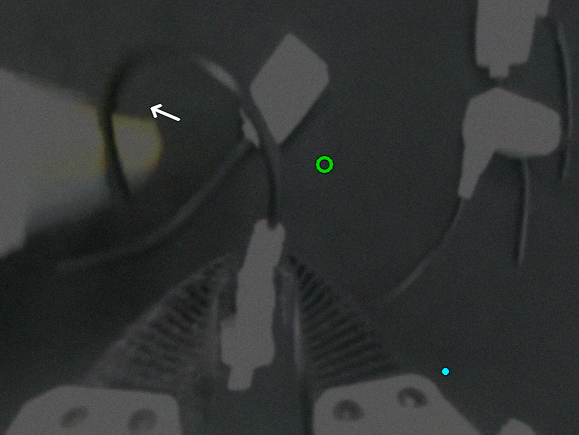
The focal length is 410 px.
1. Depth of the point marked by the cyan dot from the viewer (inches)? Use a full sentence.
Relative to the camera, the point marked by the cyan dot sits at a depth of 9.9 inches.
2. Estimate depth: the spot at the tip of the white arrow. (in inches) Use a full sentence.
The camera sees the spot at the tip of the white arrow at a depth of 9.1 inches.
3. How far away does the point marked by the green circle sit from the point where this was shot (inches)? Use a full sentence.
The point marked by the green circle lies at roughly 9.8 inches from the camera.
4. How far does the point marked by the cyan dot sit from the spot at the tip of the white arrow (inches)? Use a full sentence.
The actual distance between the spot at the tip of the white arrow and the point marked by the cyan dot is close to 9.2 inches.
